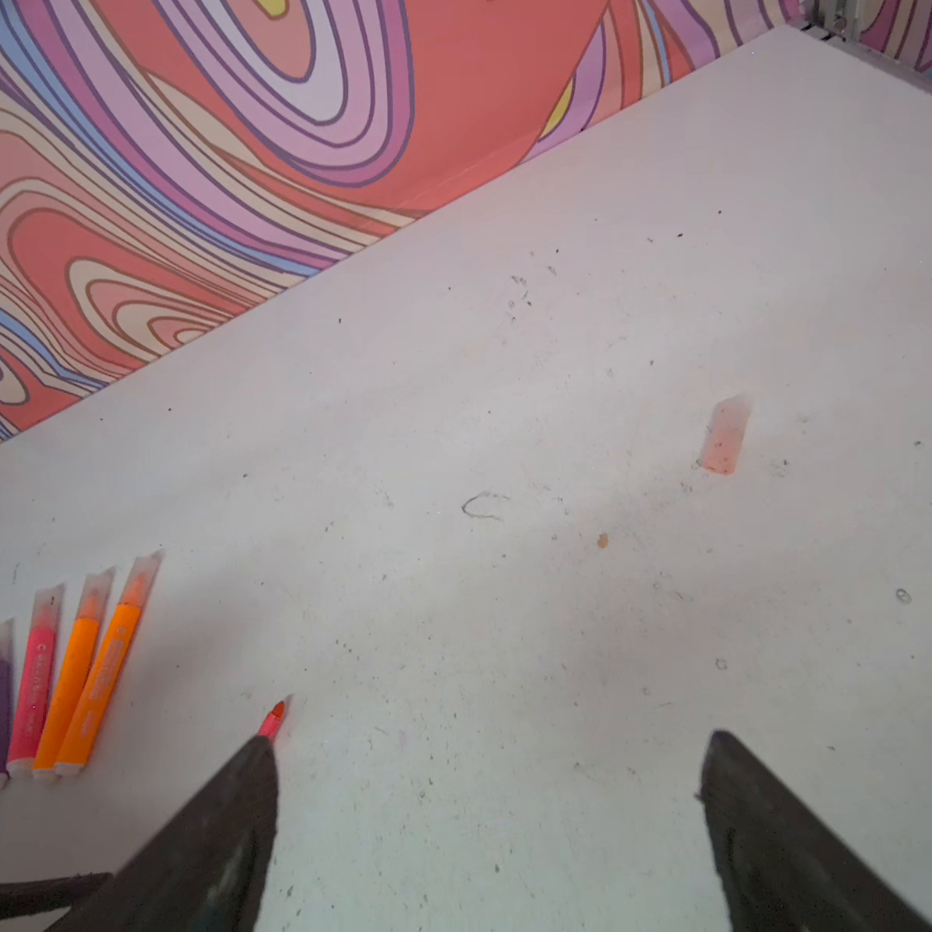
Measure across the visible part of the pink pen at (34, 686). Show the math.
Physical span ≈ 13.1 cm
Endpoints: (19, 777), (52, 588)
Span in pixels = √((52 - 19)² + (777 - 588)²) = 192 px
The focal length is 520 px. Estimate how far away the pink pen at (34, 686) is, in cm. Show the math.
Distance from the camera = focal length × physical span / span in pixels = 520 × 13.1 / 192 = 35.5 cm
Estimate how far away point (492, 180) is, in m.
0.509
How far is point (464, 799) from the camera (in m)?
0.238
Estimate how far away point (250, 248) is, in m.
0.549
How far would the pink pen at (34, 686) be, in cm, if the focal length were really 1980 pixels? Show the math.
Distance from the camera = focal length × physical span / span in pixels = 1980 × 13.1 / 192 = 135.1 cm
